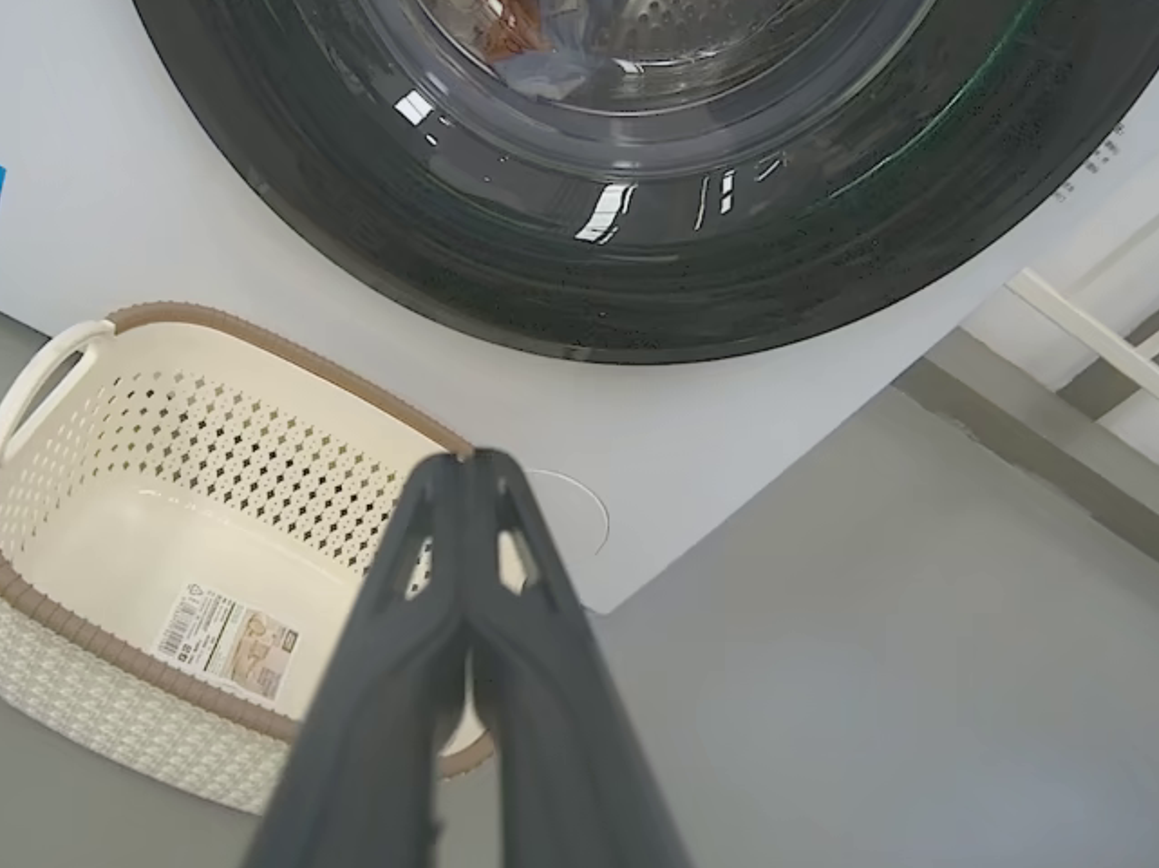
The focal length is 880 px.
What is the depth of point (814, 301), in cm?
45.1
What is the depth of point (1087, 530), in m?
1.445
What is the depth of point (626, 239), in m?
0.462
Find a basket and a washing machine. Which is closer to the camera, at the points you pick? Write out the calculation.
Basket: pixel (183, 480), depth ≈ 57.8 cm
Washing machine: pixel (561, 37), depth ≈ 51.2 cm
Comparison: 51.2 < 57.8
Closer: washing machine
